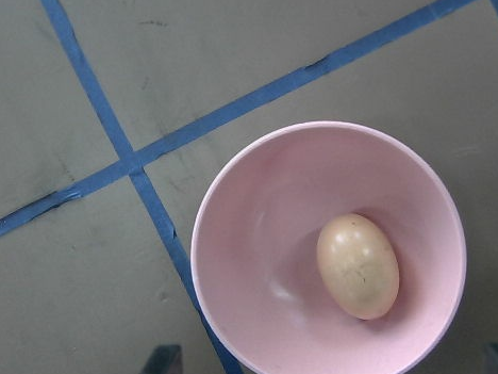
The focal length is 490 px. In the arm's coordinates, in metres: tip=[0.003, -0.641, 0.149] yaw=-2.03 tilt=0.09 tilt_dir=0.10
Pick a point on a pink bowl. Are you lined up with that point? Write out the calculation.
Pink bowl: at (311, 172)
Where the gripper would land: (324, 280)
Error right in the image ≈ -0.006 m
Error up in the image ≈ 0.057 m
Image right, in the arm's axes = (cos(yaw), sin(yaw)) = (cos(-2.03), sin(-2.03)) = (-0.443, -0.896)
Image up, in the arm's axes = (-sin(yaw), cos(yaw)) = (0.896, -0.443)
Move = error right × image right + error up × image up = -0.006 × (-0.443, -0.896) + 0.057 × (0.896, -0.443) = (0.054, -0.020) m
New position = tip + move = (0.003, -0.641) + (0.054, -0.020) = (0.057, -0.661) m
Length of the move = √(0.054² + (-0.020)²) = 0.058 m
Lined up (within 0.02 m)? 0.058 ≥ 0.02, so no
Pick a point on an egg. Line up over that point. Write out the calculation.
Egg: at (358, 264)
Where the gripper would land: (324, 280)
Error right in the image ≈ 0.018 m
Error up in the image ≈ 0.009 m
Image right, in the arm's axes = (cos(yaw), sin(yaw)) = (cos(-2.03), sin(-2.03)) = (-0.443, -0.896)
Image up, in the arm's axes = (-sin(yaw), cos(yaw)) = (0.896, -0.443)
Move = error right × image right + error up × image up = 0.018 × (-0.443, -0.896) + 0.009 × (0.896, -0.443) = (0.000, -0.020) m
New position = tip + move = (0.003, -0.641) + (0.000, -0.020) = (0.003, -0.661) m
Length of the move = √(0.000² + (-0.020)²) = 0.02000 m
Lined up before the move (within 0.02 m)? 0.02000 ≥ 0.02, so no
